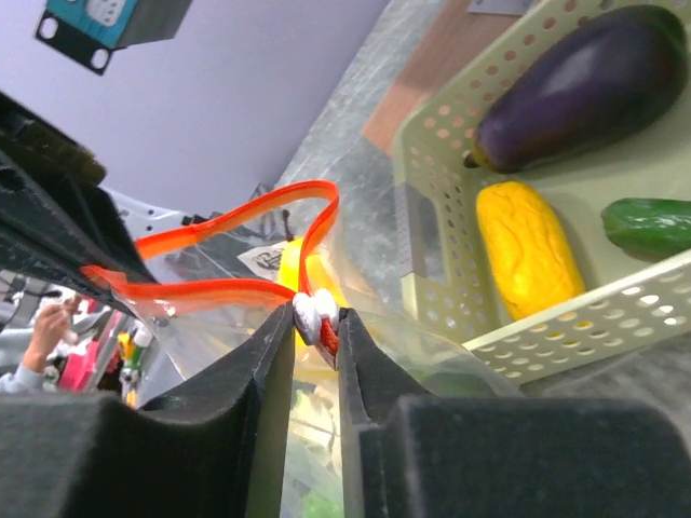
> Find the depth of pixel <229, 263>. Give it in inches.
11.7 in, roughly.
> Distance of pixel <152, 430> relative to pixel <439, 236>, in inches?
Roughly 12.0 in.
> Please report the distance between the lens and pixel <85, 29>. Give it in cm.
28.3 cm.
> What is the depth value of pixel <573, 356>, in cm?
That's 25.4 cm.
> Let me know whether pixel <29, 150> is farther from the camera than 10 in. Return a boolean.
false
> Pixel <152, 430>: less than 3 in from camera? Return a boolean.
true
